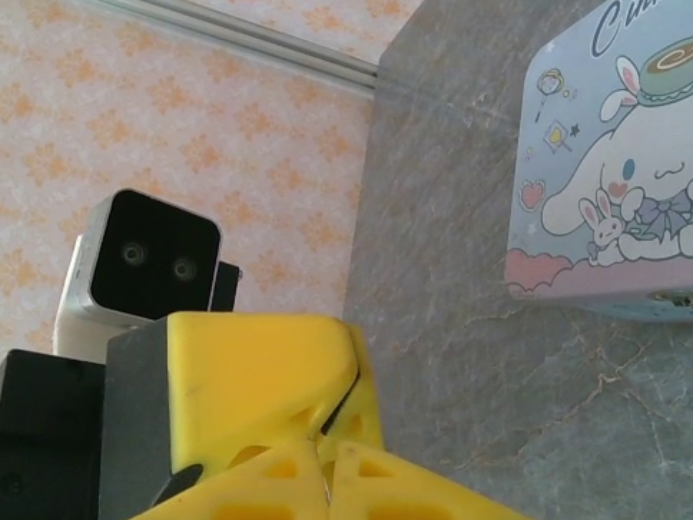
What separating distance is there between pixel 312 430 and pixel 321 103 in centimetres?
79.5

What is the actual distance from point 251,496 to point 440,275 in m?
0.433

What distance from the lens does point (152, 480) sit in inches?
4.08

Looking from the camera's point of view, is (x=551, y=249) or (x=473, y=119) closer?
(x=551, y=249)

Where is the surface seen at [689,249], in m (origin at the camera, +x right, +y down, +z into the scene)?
(0.108, -0.003, 0.178)

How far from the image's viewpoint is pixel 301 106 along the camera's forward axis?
84.1 centimetres

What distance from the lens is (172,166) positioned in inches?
29.89

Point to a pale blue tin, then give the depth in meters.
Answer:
(643, 135), 0.206 meters

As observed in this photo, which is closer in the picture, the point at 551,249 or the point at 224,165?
the point at 551,249

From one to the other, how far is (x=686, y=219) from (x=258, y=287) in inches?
24.87

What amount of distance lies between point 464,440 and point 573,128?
0.810ft

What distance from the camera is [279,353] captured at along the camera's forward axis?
109 mm

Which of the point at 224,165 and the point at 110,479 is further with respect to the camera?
the point at 224,165

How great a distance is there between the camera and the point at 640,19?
218 millimetres

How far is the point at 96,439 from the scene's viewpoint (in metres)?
0.144

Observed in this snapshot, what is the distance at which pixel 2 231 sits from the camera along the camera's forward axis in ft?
2.206

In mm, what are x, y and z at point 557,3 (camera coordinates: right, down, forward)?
(154, -188, 410)

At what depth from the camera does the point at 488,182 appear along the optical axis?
0.451 m
